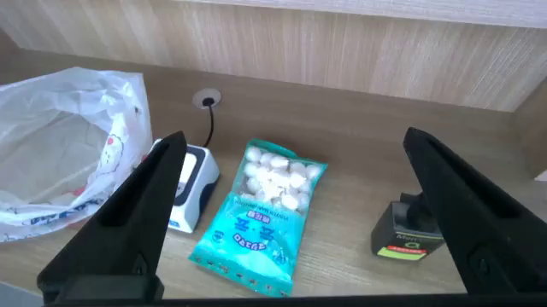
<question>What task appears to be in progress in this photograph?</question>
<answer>Picking up or sorting items</answer>
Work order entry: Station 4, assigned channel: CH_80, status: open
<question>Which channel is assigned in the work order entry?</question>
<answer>The assigned channel is CH_80.</answer>
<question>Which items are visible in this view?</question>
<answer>Plastic bag, white device with cable, teal packet, dark bottle, black gripper fingers</answer>
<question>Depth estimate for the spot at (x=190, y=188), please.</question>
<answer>Around 14.8in</answer>
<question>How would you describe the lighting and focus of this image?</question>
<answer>The scene is brightly and fairly evenly lit, and most of it is reasonably in focus.</answer>
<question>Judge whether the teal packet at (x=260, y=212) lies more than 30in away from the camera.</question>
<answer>No</answer>
